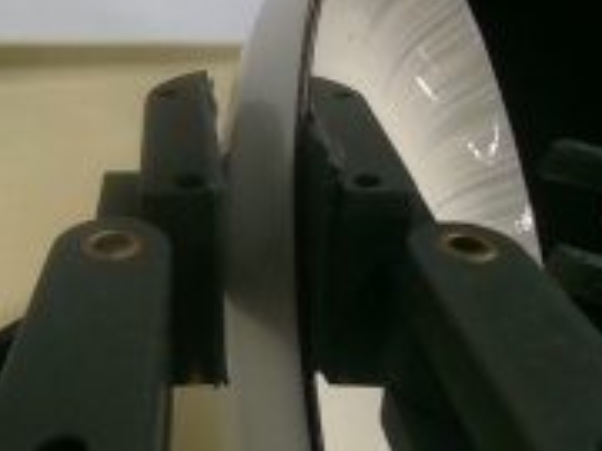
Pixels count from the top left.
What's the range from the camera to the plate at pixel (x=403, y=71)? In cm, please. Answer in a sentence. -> The camera is 21.4 cm from the plate at pixel (x=403, y=71).
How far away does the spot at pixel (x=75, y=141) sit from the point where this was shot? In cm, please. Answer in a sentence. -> The camera is 24.1 cm from the spot at pixel (x=75, y=141).
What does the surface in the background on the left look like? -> A plain beige surface
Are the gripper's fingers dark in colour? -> Yes, they are dark.
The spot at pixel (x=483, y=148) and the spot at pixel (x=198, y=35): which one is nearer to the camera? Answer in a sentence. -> The spot at pixel (x=483, y=148) is nearer the lens.
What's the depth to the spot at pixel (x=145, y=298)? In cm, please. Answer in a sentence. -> I'd estimate 6.8 cm.
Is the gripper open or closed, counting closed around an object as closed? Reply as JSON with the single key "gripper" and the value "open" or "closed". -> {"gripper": "closed"}
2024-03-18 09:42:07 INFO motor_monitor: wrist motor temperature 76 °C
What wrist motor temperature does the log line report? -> 76 °C
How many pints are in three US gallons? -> 24 pints
